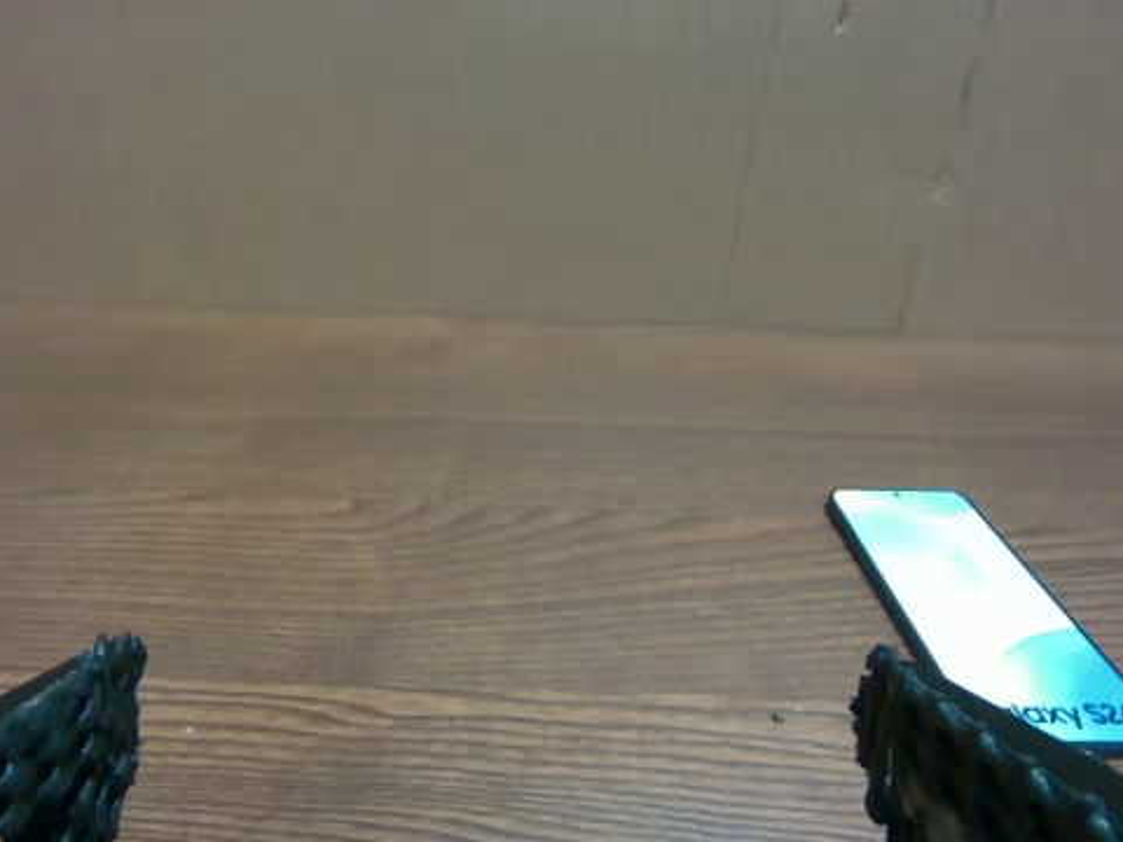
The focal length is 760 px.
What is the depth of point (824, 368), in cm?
56.1
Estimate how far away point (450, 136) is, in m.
0.56
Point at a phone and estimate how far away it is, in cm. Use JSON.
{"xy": [981, 618], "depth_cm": 33.0}
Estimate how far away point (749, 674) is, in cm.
31.0
